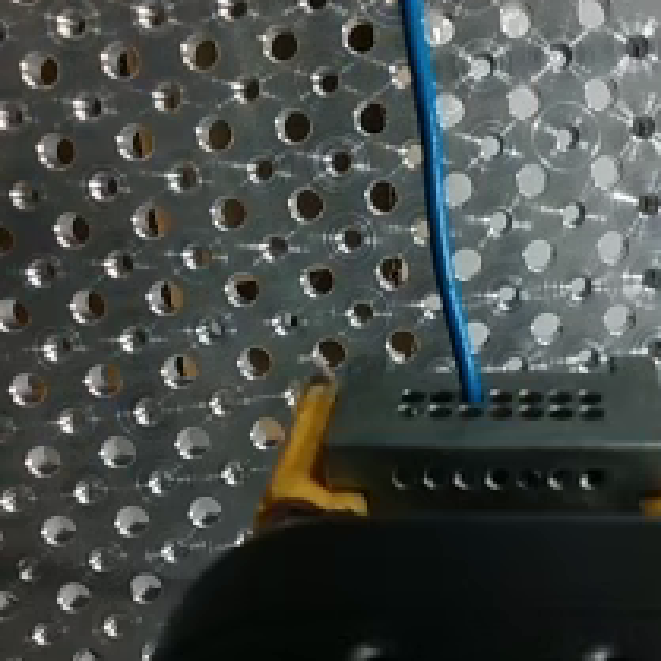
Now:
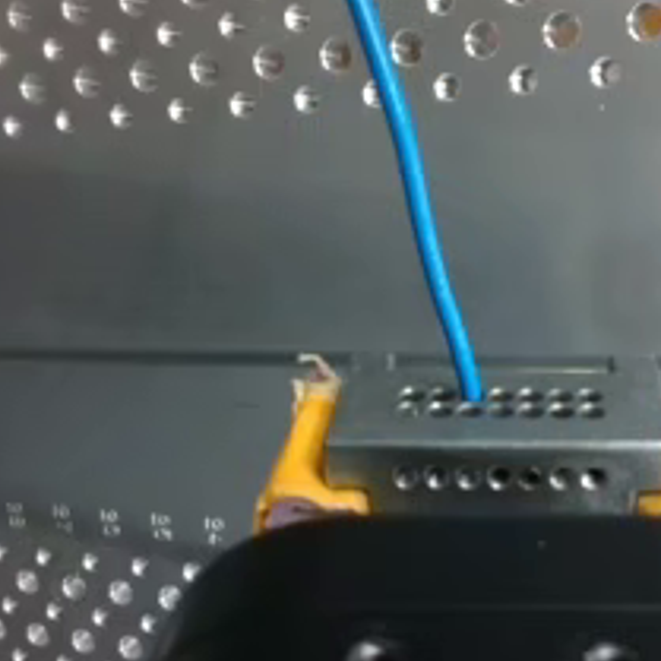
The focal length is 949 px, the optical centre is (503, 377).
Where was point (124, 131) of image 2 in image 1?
out of view
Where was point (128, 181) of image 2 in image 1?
out of view
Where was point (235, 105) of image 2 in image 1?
out of view
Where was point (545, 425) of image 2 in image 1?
moved
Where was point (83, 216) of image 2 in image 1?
out of view
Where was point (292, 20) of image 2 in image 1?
out of view
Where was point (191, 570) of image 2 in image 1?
out of view
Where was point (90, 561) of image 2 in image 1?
out of view
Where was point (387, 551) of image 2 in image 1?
on the gripper
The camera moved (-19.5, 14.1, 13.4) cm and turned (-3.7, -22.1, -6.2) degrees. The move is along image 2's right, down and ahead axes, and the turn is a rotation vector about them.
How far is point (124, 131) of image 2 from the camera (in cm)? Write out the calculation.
In image 1: out of view, so can't triangulate
Estimated depth ≈ 30.1 cm
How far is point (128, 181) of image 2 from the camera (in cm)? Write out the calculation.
In image 1: out of view, so can't triangulate
Estimated depth ≈ 30.4 cm
